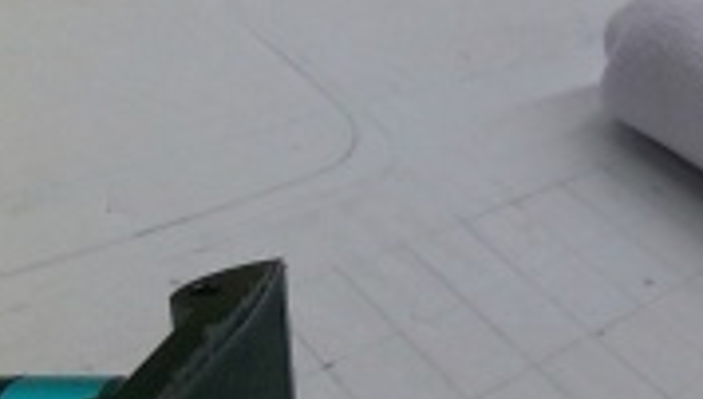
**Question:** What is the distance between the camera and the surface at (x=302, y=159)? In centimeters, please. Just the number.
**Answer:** 24

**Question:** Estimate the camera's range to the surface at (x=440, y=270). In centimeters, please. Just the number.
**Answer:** 21

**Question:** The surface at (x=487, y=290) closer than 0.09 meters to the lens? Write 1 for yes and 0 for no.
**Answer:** 0

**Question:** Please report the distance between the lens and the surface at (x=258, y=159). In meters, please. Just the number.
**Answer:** 0.24

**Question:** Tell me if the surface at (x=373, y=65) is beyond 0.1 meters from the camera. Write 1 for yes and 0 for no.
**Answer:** 1

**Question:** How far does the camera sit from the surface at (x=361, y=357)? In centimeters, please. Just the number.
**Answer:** 18

